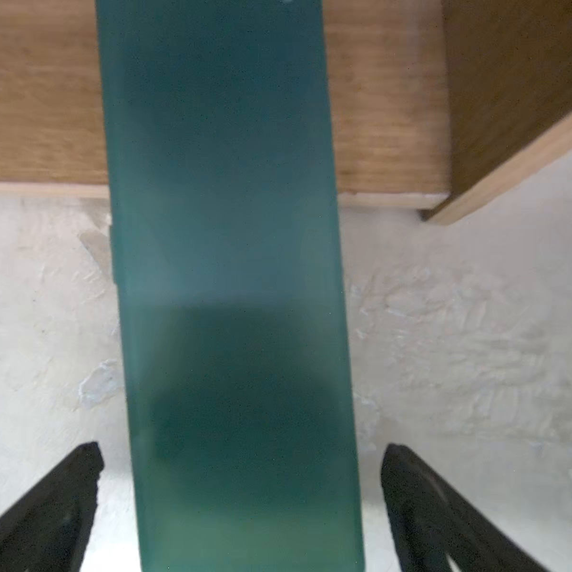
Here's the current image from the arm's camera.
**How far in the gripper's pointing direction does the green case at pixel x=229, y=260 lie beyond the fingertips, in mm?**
About 24 millimeters, forward only.

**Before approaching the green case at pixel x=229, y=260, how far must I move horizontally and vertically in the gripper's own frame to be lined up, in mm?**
You'd move 4 millimeters to the left and 52 millimeters up.

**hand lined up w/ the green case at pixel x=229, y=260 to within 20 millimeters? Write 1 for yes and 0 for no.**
0

